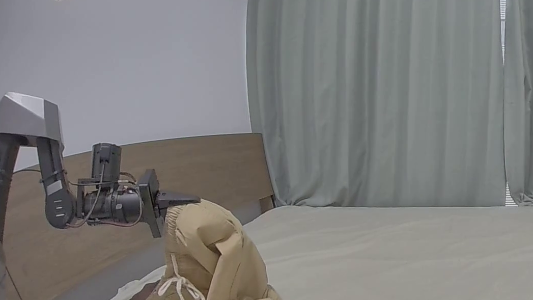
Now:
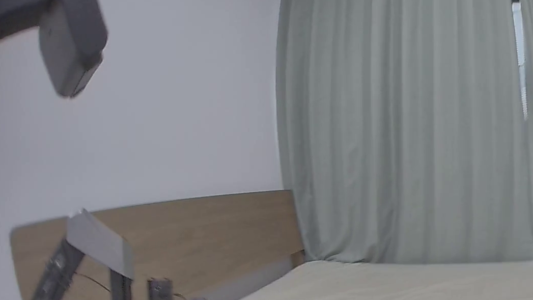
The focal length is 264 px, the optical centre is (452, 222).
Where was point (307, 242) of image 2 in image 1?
[277, 187]
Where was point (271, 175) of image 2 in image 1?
[239, 118]
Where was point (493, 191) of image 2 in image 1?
[466, 135]
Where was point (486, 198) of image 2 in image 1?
[459, 142]
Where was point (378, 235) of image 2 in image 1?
[349, 178]
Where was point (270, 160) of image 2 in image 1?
[238, 102]
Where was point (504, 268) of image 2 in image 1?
[475, 211]
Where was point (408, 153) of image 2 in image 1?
[381, 93]
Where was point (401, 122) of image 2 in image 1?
[376, 62]
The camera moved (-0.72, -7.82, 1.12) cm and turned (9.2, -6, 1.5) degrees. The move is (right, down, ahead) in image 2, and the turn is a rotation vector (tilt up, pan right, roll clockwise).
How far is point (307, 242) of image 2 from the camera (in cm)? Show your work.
Same point in image 1: (277, 187)
Lens distortion: too large to triangulate
Depth: about 156.1 cm
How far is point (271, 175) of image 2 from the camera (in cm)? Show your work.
Same point in image 1: (239, 118)
Lens distortion: too large to triangulate
Depth: about 143.9 cm
